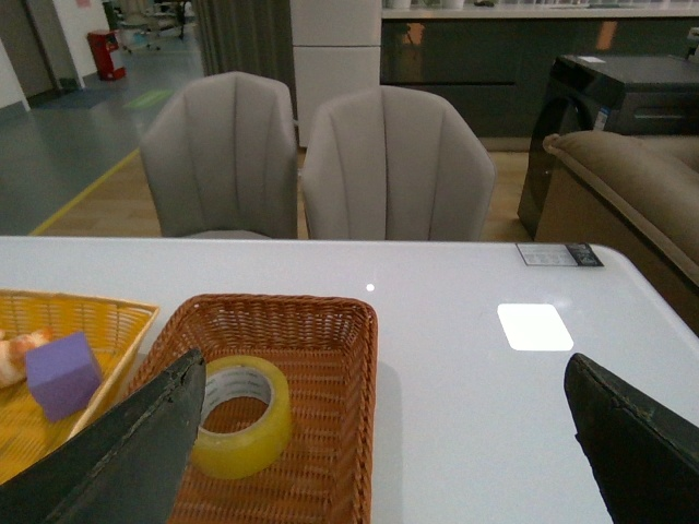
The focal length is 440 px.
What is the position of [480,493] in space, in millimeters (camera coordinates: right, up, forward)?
(128, -223, 424)

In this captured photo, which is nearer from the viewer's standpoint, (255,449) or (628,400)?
(628,400)

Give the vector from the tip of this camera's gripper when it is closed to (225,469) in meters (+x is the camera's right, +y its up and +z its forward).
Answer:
(-0.122, -0.164, 0.297)

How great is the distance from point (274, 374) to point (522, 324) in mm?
386

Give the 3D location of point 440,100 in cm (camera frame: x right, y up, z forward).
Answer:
(20.9, 38.4, 99.8)

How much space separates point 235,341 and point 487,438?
1.055ft

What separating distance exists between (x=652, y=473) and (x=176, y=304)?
0.67 m

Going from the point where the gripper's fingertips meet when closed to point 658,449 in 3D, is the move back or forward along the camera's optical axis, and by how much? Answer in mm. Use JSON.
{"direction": "back", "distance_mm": 28}

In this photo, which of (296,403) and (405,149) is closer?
(296,403)

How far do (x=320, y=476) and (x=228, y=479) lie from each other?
0.09m

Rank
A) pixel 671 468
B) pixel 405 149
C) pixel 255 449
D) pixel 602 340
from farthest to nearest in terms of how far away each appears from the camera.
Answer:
pixel 405 149 → pixel 602 340 → pixel 255 449 → pixel 671 468

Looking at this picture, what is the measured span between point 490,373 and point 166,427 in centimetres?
53.1

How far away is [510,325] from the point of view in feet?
2.10

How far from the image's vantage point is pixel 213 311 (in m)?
0.54

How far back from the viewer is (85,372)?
0.46m

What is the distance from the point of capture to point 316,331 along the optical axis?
1.773ft

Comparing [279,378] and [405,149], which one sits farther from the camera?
[405,149]

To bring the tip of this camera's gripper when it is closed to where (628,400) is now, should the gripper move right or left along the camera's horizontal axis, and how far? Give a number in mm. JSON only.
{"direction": "right", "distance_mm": 44}

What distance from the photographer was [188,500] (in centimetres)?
39.6

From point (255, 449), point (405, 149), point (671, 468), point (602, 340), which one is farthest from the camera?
point (405, 149)

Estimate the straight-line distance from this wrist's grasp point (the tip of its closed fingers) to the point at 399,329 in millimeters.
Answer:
526

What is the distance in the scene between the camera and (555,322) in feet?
2.13

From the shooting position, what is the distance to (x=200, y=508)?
39.1 cm

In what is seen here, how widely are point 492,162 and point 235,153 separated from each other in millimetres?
672

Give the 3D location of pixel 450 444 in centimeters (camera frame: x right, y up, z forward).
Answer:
(10.9, -19.2, 46.7)

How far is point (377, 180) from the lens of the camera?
1037mm

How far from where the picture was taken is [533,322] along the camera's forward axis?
65.0 cm
